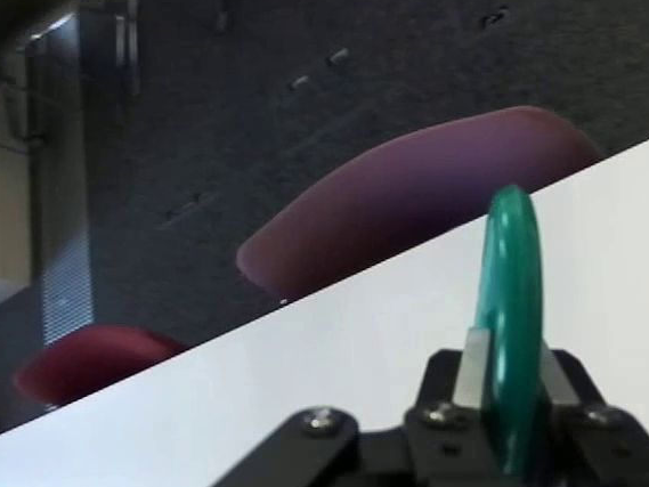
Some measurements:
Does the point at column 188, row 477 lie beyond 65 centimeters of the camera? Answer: yep
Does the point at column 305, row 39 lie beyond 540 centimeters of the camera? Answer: nope
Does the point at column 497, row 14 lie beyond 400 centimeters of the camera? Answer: nope
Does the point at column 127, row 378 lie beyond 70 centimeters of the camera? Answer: yep
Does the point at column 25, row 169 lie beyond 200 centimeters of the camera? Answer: yep
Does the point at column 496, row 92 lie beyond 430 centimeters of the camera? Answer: nope
